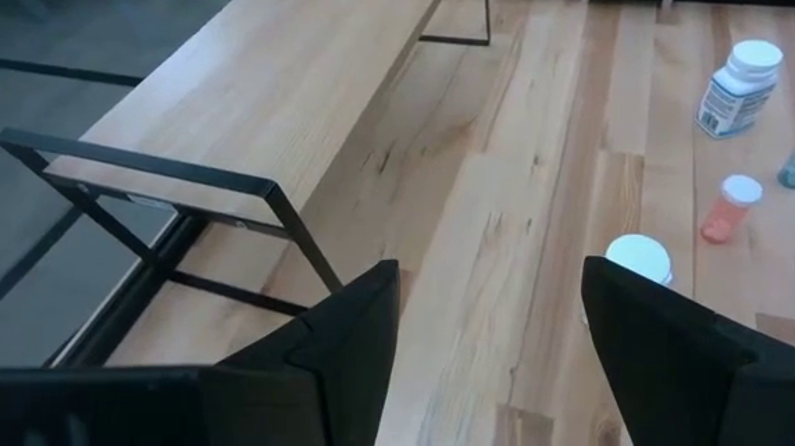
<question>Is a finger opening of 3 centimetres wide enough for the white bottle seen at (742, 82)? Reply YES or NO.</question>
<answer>NO</answer>
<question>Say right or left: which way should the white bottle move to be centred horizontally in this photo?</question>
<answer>Left</answer>
